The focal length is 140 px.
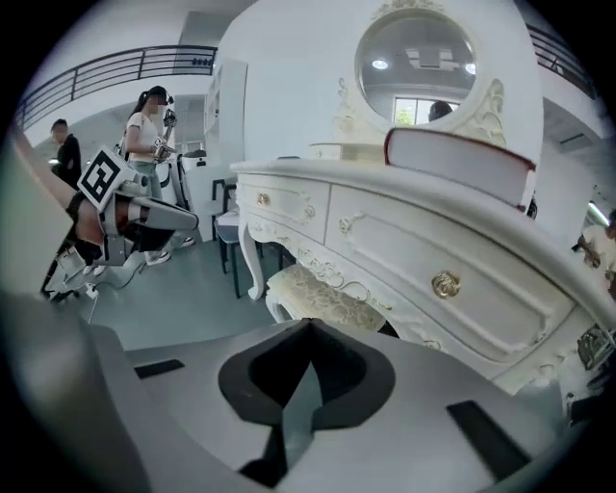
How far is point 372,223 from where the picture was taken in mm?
195

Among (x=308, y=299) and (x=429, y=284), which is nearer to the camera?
(x=429, y=284)

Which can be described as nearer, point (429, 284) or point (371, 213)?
point (429, 284)

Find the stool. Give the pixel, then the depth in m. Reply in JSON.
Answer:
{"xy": [322, 298], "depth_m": 0.406}

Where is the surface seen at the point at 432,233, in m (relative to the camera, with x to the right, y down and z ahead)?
(0.134, -0.015, 0.133)

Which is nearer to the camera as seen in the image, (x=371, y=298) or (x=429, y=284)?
(x=429, y=284)

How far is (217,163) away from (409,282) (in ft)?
6.00

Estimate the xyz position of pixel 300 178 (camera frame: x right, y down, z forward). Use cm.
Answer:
(-2.1, -13.6, 27.0)

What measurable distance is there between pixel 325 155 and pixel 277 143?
602 millimetres

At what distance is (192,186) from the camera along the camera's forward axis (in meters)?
1.09

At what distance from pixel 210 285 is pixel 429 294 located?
118.8cm

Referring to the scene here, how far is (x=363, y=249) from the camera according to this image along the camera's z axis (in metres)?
0.22

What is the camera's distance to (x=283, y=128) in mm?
790

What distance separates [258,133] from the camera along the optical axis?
100.1cm

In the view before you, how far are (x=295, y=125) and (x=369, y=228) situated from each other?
2.899 ft

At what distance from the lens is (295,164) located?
24.4 cm

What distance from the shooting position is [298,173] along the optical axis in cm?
25.8

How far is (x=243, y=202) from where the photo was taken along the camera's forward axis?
1.573ft
